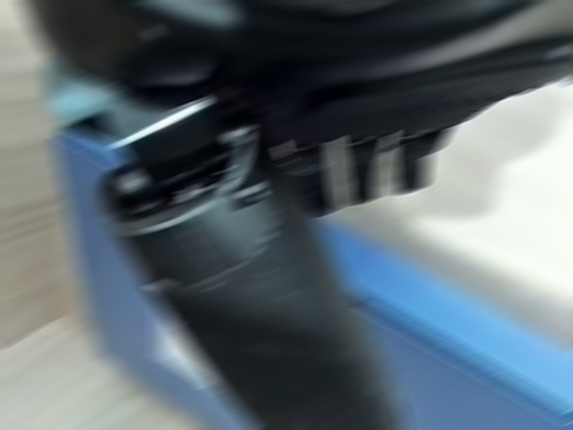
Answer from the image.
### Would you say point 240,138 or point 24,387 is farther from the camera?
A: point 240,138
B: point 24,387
B: point 24,387

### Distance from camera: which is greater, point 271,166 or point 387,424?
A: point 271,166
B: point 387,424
B: point 387,424

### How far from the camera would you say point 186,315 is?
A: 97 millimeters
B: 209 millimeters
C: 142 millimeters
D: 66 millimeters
D: 66 millimeters

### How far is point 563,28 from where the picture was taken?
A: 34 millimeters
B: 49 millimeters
B: 49 millimeters

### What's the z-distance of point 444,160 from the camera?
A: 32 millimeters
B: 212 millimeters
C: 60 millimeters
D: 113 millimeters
B: 212 millimeters

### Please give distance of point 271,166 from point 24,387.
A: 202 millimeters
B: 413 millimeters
B: 413 millimeters

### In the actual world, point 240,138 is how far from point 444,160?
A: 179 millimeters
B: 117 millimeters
A: 179 millimeters

